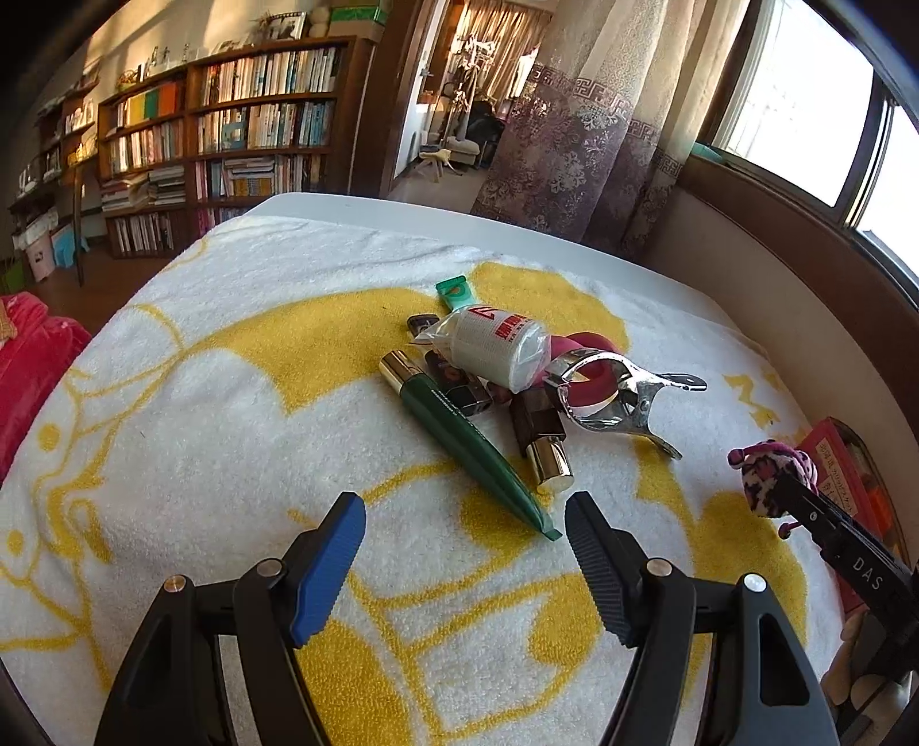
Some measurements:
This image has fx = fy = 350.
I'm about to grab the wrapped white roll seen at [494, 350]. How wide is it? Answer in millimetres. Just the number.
36
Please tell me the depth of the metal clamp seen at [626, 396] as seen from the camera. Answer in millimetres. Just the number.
177
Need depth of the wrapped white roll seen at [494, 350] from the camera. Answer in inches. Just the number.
6.4
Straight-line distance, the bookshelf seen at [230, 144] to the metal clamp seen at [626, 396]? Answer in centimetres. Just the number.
180.0
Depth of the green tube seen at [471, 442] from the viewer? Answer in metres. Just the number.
0.154
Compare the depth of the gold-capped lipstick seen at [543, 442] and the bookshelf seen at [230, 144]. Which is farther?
bookshelf
